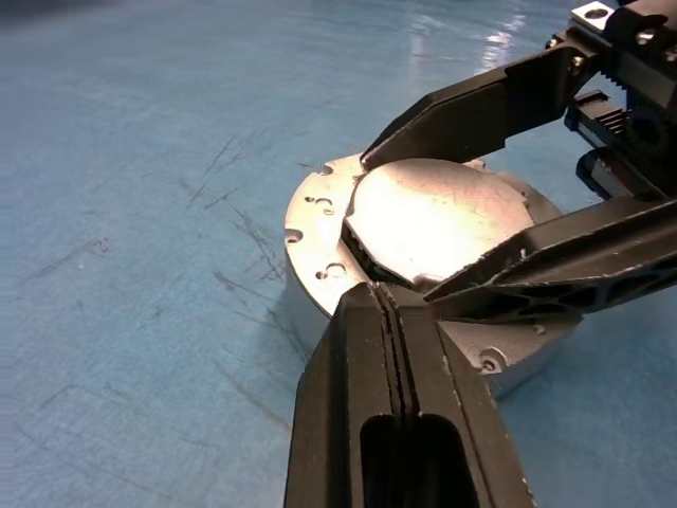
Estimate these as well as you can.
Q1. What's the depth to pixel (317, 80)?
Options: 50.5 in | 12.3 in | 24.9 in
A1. 12.3 in

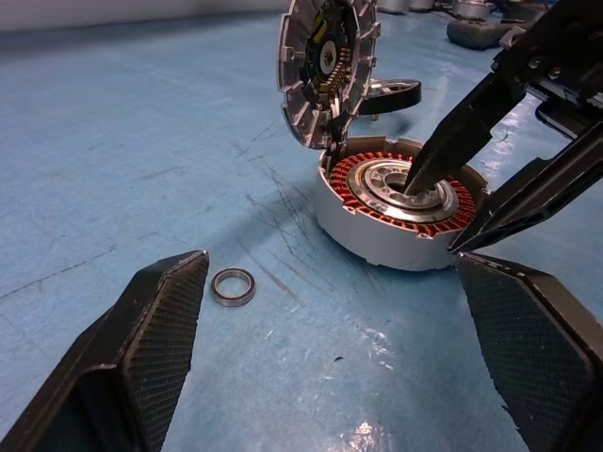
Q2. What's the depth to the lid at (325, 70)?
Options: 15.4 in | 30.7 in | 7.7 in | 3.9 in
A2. 7.7 in

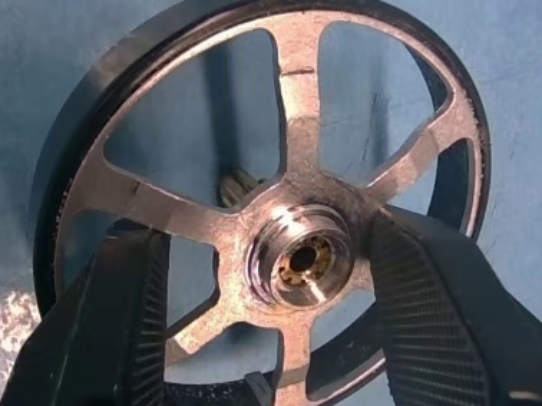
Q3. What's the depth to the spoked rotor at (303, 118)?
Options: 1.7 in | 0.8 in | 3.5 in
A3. 3.5 in

